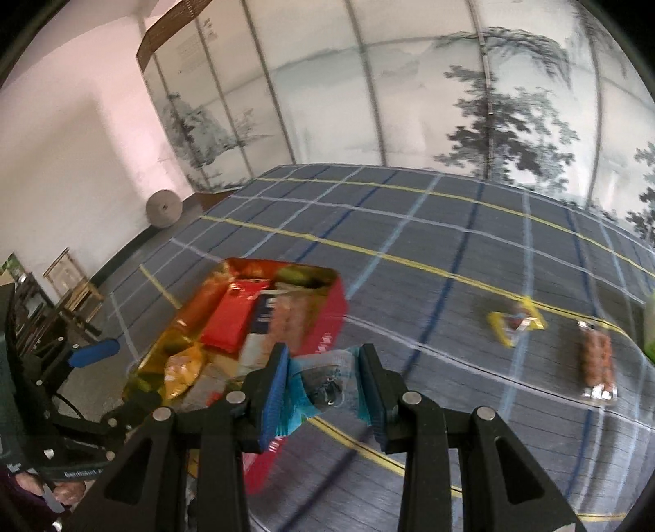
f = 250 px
What depth would a depth sensor at the camera report for the point at (x=410, y=257)?
(A) 32 cm
(B) 11 cm
(C) 19 cm
(D) 7 cm
(A)
What depth would a depth sensor at the camera report for the point at (x=369, y=150)?
(A) 105 cm
(B) 156 cm
(A)
What depth would a depth sensor at the camera report for the point at (x=228, y=138)?
(A) 144 cm
(B) 302 cm
(A)
What depth would a depth sensor at the camera report for the point at (x=160, y=164)?
(A) 1040 cm
(B) 385 cm
(C) 633 cm
(D) 234 cm
(D)
